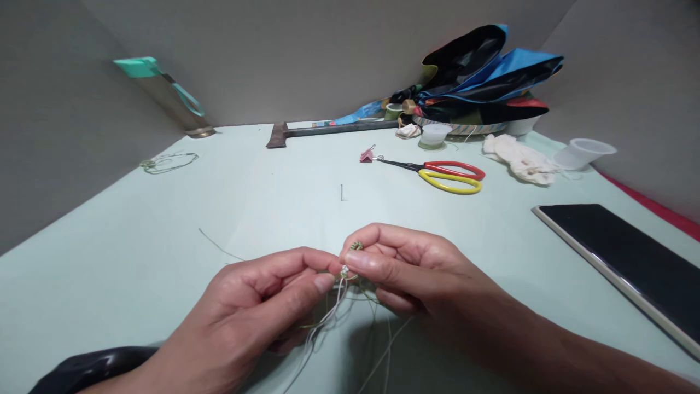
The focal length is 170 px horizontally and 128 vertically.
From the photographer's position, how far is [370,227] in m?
0.13

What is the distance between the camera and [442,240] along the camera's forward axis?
115 millimetres

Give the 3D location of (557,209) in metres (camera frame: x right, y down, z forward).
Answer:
(0.266, 0.021, 0.212)

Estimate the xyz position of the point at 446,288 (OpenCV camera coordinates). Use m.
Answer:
(0.052, 0.060, 0.085)

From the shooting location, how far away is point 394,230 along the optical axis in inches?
5.02

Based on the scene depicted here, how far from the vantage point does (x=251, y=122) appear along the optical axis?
1.43 metres

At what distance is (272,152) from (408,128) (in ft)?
0.94

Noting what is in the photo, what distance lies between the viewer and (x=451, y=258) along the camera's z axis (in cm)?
10.5

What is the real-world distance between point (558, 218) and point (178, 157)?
2.046ft

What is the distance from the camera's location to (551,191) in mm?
240

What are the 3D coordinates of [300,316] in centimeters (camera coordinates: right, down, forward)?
(-2.2, 8.6, 9.2)

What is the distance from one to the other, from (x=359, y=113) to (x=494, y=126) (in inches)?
10.92

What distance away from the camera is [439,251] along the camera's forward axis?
10.8cm

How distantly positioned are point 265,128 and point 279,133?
0.344 ft

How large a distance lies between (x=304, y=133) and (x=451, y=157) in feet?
1.01

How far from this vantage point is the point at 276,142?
36.4cm

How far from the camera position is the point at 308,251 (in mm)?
119
